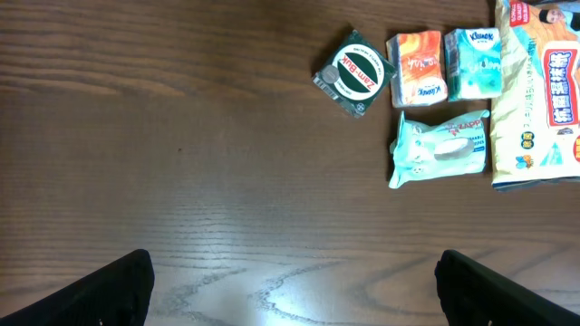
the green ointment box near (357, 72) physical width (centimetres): 5.9
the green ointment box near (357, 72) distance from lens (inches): 11.6
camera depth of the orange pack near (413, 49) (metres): 0.297
